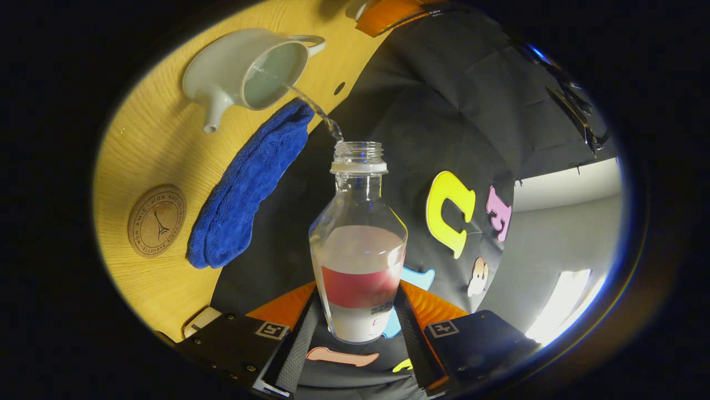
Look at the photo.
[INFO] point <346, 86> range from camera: 45.2 centimetres
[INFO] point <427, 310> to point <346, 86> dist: 62.3 centimetres
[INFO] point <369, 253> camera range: 8.1 centimetres
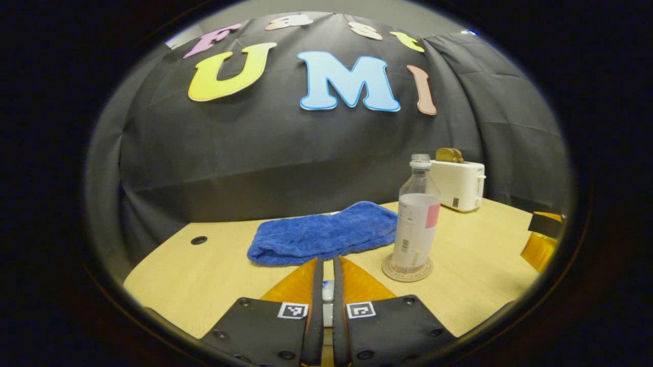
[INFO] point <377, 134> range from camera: 53.4 centimetres
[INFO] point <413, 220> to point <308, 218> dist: 27.6 centimetres
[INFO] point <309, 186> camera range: 52.3 centimetres
